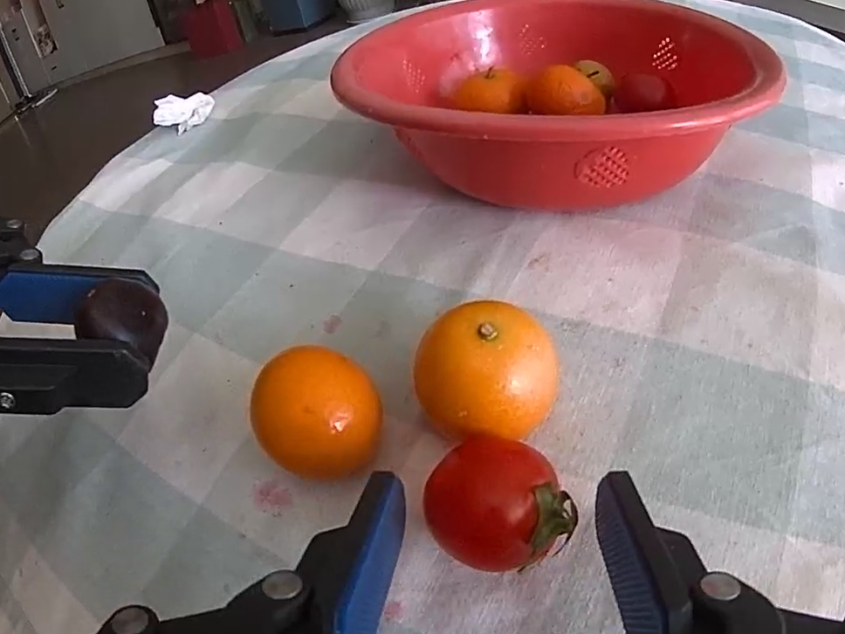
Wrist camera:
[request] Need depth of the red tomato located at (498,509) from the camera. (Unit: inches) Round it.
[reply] 4 inches
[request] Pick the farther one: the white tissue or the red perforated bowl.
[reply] the white tissue
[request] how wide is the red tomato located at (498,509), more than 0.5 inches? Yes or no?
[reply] yes
